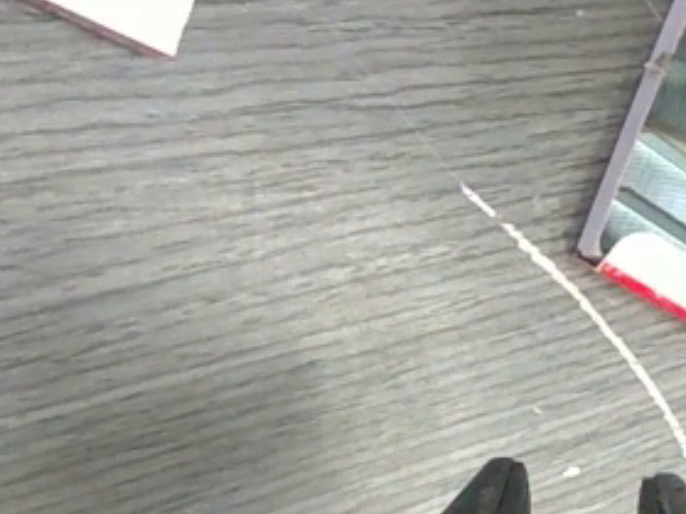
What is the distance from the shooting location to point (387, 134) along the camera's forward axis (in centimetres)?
18.5

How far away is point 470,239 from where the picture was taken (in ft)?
0.632

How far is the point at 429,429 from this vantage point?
0.192 m

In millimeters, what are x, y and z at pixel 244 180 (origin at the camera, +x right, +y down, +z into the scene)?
(-14, -12, 175)

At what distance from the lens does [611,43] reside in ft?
0.662

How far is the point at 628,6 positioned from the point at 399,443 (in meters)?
0.094

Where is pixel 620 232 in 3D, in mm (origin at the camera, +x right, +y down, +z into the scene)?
(53, -5, 200)

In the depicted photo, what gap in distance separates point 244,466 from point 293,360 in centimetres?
1.9

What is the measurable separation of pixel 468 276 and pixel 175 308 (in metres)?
0.052

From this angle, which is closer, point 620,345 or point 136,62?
point 136,62

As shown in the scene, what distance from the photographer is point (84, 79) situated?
165mm

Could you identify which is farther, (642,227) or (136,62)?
(642,227)

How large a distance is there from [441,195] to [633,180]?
0.131 feet

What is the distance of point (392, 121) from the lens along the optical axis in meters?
0.185

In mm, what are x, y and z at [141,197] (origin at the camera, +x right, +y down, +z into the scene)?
(-28, -8, 170)

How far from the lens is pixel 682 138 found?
0.205 m

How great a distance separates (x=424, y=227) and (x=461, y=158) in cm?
1.4

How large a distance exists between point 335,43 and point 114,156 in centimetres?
3.9

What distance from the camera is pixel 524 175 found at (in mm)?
196

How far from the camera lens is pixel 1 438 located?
16.4 cm
